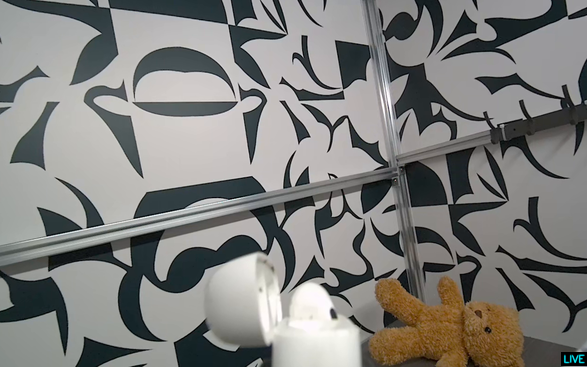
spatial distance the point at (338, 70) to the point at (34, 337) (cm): 88.1
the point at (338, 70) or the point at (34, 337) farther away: point at (338, 70)
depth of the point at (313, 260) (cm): 82.3
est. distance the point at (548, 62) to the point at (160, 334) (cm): 95.4
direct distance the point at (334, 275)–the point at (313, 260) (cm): 8.1
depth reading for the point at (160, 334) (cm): 62.1
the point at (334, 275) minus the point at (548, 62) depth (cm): 20.7
